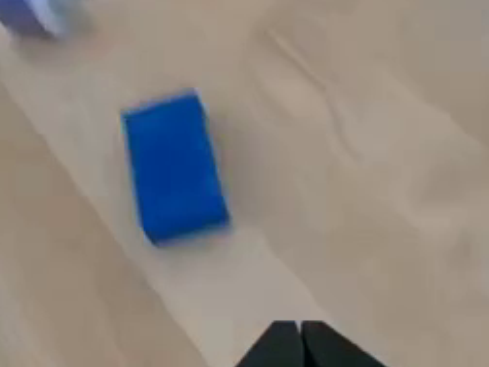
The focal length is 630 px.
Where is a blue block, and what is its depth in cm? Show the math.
Pixel: (183, 208)
Edge pixels: (132, 177), (213, 158)
Size in pixels = √((213 − 132)² + (177 − 158)²) = 83 px
Actual size ≈ 3.4 cm
Distance = focal length × actual size ÷ size in pixels = 630 × 3.4 ÷ 83 = 25.8 cm
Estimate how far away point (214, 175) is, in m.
0.252
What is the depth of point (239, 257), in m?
0.252
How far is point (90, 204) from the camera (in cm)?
27.6
